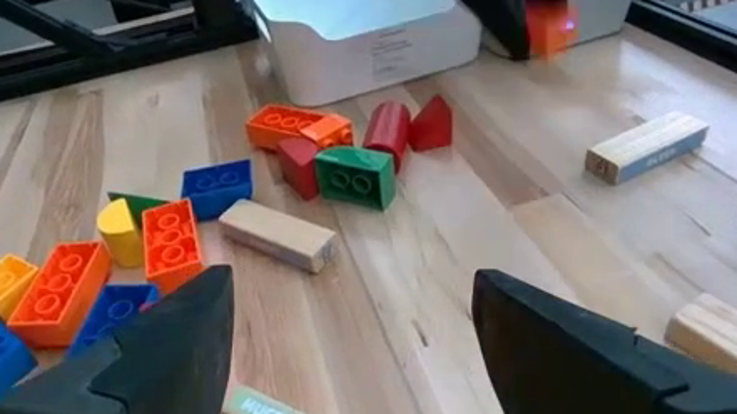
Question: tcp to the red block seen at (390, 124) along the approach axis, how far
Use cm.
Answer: around 27.7 centimetres

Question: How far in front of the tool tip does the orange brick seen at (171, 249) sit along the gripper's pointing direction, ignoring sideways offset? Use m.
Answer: around 0.190 metres

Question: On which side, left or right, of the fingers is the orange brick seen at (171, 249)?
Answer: left

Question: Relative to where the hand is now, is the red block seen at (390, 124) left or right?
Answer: right

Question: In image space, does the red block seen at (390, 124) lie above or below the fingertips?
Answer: above

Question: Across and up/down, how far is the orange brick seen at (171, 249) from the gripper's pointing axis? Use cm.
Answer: left by 9.0 centimetres and down by 8.4 centimetres

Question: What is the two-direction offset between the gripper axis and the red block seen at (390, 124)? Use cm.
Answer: right by 4.7 centimetres and down by 3.0 centimetres

